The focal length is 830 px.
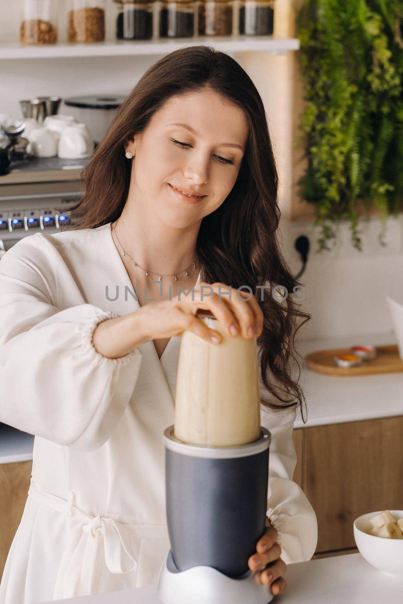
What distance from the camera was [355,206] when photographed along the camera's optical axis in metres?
2.76

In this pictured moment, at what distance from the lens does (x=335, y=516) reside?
2.34 meters

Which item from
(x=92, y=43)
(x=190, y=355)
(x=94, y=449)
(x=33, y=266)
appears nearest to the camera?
(x=190, y=355)

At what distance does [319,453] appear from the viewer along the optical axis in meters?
2.30

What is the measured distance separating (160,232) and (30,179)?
828 millimetres

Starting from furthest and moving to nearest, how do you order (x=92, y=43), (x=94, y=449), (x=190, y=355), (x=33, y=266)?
(x=92, y=43), (x=33, y=266), (x=94, y=449), (x=190, y=355)

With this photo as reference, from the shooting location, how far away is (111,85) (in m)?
2.55

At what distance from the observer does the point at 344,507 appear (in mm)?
2351

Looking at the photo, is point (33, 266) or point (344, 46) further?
point (344, 46)

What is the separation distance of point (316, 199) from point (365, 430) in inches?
31.8

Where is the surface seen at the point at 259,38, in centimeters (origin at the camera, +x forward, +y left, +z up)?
(242, -17, 77)

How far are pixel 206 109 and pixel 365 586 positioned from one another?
2.37ft

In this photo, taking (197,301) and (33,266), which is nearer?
(197,301)

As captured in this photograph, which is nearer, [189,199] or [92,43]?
[189,199]

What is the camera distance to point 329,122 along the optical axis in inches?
102

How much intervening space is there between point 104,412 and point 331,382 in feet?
5.14

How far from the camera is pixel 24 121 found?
2317 mm

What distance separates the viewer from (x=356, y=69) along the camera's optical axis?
8.49ft

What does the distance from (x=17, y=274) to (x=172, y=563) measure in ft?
1.68

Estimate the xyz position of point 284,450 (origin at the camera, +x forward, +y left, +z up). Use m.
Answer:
(1.41, -0.14, -0.25)

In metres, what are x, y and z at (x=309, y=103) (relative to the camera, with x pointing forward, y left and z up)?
(2.63, -0.34, 0.63)

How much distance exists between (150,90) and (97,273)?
1.02ft

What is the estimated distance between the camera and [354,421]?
2.29 metres
